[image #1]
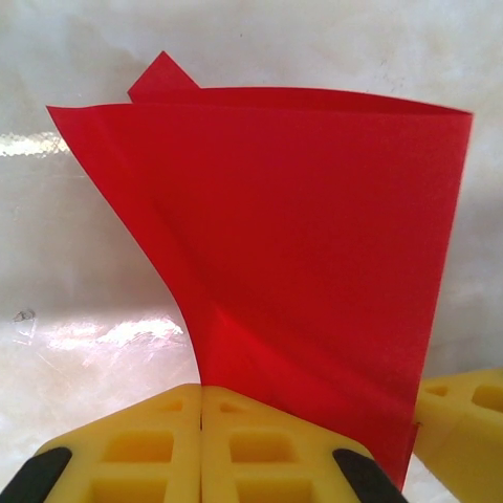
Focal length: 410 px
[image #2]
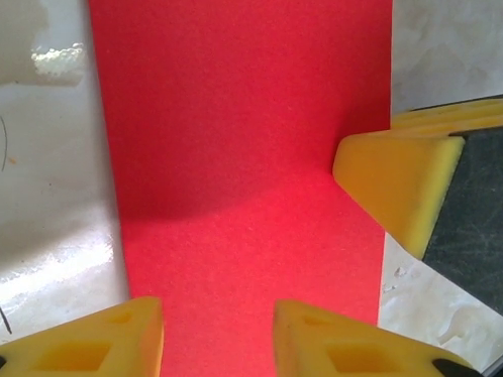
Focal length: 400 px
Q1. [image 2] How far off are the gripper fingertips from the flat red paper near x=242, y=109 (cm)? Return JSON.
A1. {"result_cm": 6.4}

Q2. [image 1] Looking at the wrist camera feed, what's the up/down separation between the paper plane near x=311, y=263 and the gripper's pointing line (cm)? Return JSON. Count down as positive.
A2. {"down_cm": -2.8}

